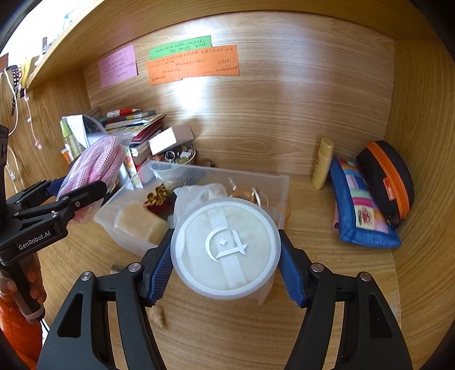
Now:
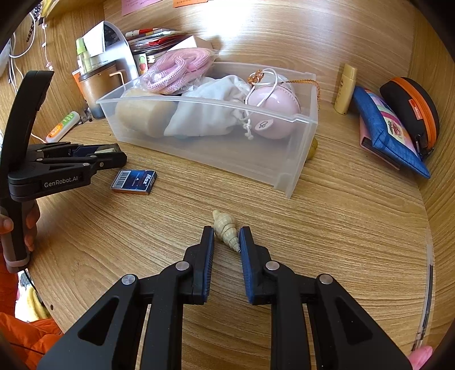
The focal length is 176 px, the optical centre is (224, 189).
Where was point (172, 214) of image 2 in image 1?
[179, 322]
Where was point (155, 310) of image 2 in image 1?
on the gripper
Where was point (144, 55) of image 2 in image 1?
[127, 148]
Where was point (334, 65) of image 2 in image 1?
[310, 139]
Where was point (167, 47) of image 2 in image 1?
[148, 137]
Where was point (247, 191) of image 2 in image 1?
[230, 303]
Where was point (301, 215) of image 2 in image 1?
[269, 316]
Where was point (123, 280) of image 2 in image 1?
on the gripper
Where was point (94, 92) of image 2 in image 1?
hidden
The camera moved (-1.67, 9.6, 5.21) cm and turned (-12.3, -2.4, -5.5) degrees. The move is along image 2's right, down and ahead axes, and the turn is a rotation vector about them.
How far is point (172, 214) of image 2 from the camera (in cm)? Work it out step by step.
Same point in image 1: (179, 322)
Lens distortion: too large to triangulate
Estimated depth ≈ 14.5 cm
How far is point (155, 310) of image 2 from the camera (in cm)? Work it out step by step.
Same point in image 1: it moves with the camera, so can't triangulate
Estimated depth ≈ 4.9 cm
